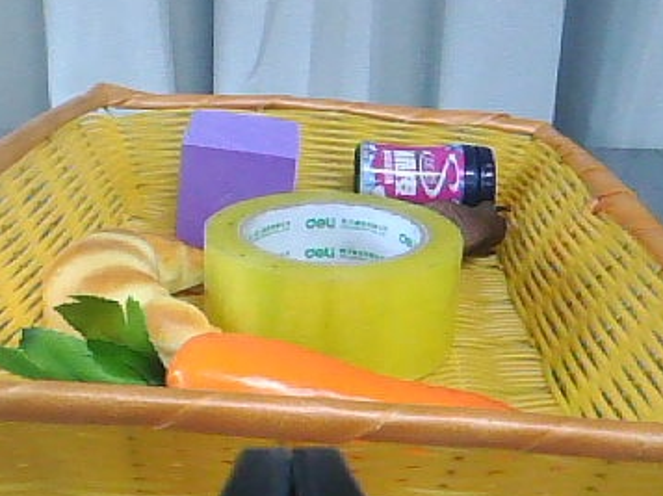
direct distance the spot at 108,389–the spot at 615,340 (mm) ... 209
viewer distance to the spot at 535,186 (mm) ... 519
the spot at 166,80 camera range (mm) ... 732
